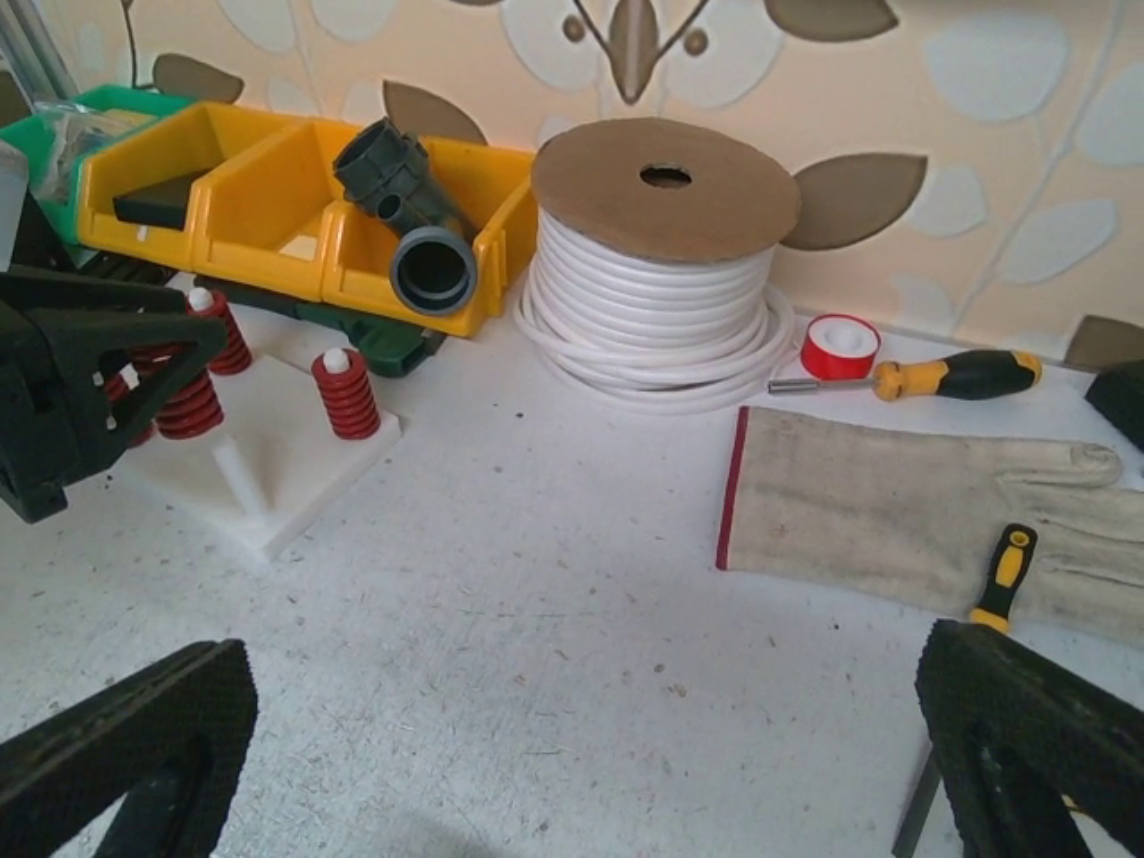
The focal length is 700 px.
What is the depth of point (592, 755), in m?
0.31
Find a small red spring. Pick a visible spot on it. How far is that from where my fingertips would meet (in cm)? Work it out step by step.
Where the fingertips would meet: at (573, 665), depth ~ 9.6 cm
Small red spring: at (340, 370), depth ~ 39.6 cm
Ahead = object depth - fingertip depth = 39.6 - 9.6 = 30.0 cm
Right of the fingertips ~ -13.0 cm
Down from the fingertips ~ -6.5 cm
Straight-line distance = sqrt(ahead**2 + right**2 + down**2) = sqrt(30.0**2 + (-13.0)**2 + (-6.5)**2) = 33.3 cm
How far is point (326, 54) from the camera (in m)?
0.57
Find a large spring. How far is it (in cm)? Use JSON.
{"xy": [192, 412], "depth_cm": 32.5}
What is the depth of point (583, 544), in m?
0.39
